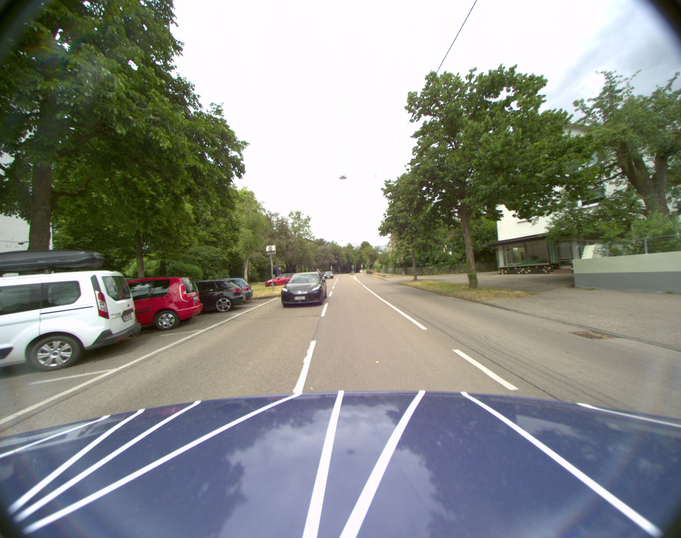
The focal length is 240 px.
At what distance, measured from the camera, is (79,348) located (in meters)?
4.43

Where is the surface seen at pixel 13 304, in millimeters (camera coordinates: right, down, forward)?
(-5665, 574, 4129)

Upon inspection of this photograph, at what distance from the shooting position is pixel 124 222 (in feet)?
36.3

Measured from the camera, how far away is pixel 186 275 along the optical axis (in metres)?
23.6

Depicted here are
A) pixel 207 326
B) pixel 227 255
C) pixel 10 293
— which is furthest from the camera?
pixel 227 255

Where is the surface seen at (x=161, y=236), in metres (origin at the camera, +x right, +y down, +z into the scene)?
(-14.19, -2.76, 18.81)

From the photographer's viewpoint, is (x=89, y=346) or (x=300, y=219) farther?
(x=300, y=219)

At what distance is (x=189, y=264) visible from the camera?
81.5 feet

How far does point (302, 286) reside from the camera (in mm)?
10706

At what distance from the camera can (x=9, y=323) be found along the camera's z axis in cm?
402

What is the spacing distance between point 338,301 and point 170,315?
7.26m

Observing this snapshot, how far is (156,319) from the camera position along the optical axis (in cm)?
713

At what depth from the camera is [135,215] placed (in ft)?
37.3

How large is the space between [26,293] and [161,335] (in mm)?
3138

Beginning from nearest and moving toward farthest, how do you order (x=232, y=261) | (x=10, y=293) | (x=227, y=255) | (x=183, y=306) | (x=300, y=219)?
1. (x=10, y=293)
2. (x=183, y=306)
3. (x=227, y=255)
4. (x=232, y=261)
5. (x=300, y=219)

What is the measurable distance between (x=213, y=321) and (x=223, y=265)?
25.5 m

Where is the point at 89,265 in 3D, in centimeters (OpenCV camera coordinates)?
(-506, -13, 480)

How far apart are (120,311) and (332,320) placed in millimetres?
5382

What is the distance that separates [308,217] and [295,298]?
159 feet

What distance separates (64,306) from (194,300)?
11.4ft

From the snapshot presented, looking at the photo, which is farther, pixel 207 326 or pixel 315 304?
pixel 315 304

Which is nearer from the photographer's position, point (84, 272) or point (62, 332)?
point (62, 332)

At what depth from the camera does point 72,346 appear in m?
4.38
